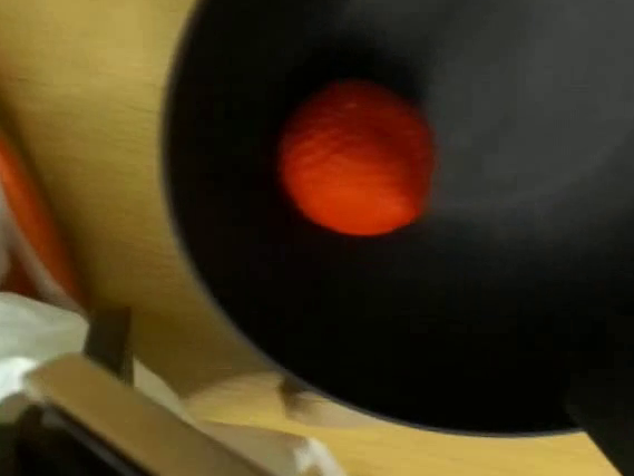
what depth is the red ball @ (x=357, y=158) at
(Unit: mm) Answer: 221mm
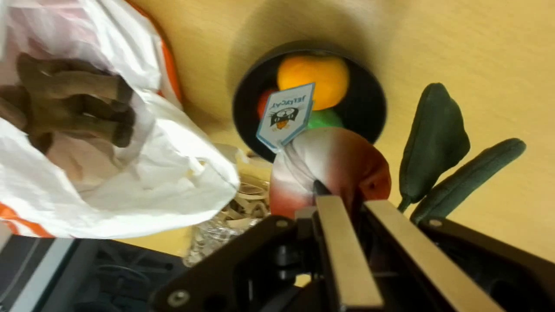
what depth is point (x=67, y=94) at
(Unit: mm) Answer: 354mm
